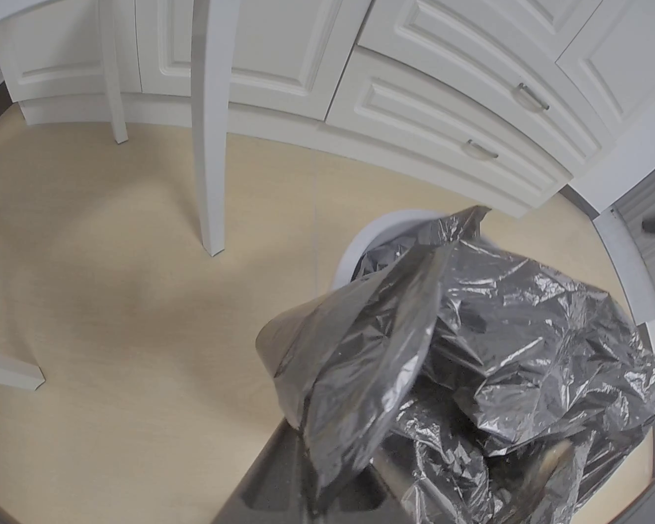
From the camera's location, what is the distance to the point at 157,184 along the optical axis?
1.343ft

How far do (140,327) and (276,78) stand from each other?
0.501 meters

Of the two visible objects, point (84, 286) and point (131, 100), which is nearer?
point (84, 286)

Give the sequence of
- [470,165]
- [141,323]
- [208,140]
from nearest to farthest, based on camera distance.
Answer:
[208,140] < [141,323] < [470,165]

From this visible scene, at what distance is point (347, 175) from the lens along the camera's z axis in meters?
0.594

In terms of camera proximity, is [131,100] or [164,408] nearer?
[164,408]

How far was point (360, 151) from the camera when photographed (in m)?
0.615

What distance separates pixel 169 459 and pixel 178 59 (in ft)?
2.150

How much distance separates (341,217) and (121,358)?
0.446 metres

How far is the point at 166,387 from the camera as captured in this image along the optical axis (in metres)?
0.265

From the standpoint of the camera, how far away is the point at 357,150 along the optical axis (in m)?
0.612

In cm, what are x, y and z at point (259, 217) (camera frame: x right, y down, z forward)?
(-12.1, -8.0, 44.6)

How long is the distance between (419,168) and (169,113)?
633 mm

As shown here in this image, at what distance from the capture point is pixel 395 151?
613 millimetres

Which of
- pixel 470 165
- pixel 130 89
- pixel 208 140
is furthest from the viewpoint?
pixel 470 165

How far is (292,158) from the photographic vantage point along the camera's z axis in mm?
563

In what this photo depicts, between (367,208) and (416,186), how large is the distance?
0.215 meters

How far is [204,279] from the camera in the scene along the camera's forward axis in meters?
0.355

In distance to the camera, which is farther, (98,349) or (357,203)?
(357,203)

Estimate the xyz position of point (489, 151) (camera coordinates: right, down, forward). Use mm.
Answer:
(424, -294, 585)

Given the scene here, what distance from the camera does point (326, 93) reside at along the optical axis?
0.473 meters

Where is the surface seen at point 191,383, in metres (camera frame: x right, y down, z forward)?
(-0.173, 0.155, 0.279)

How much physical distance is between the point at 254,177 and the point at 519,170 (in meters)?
0.727
